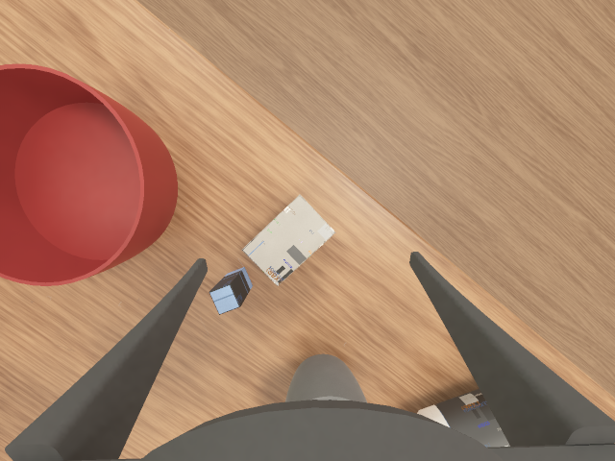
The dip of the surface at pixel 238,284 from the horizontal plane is 90°.
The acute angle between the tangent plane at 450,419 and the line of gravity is 10°.
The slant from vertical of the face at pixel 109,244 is 90°.
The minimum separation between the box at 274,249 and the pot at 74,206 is 7 cm.
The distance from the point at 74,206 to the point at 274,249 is 18 cm.
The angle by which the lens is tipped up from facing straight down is 7°.
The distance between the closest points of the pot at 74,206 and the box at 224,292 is 6 cm.
